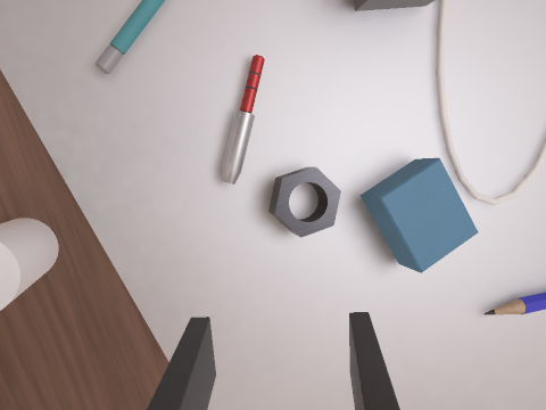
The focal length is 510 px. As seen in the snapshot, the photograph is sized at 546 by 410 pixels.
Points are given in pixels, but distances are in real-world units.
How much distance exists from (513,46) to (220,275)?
0.22m

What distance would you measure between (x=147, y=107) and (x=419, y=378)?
216 millimetres

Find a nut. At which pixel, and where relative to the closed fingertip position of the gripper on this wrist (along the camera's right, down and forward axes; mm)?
(323, 206), offset (24, -41, 116)

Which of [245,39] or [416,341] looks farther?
[416,341]

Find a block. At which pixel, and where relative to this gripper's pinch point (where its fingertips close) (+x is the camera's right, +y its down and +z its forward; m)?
(420, 213), offset (0.074, -0.037, 0.109)

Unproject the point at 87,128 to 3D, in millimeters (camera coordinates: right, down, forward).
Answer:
(-90, -37, 251)

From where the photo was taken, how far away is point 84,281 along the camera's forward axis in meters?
0.26

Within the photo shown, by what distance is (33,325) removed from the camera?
254 mm

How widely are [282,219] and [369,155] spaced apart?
0.213 ft

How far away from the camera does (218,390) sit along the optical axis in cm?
27.3

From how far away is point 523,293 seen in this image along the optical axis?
0.31m

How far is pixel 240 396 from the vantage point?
27.6cm

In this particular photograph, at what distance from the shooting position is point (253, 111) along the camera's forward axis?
267 millimetres

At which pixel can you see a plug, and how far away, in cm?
[242, 125], 25.6 cm

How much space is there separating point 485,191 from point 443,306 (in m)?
0.07

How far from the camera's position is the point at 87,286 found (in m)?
0.26

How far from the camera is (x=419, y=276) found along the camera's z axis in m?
0.29

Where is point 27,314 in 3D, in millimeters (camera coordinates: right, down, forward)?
(-119, 53, 254)
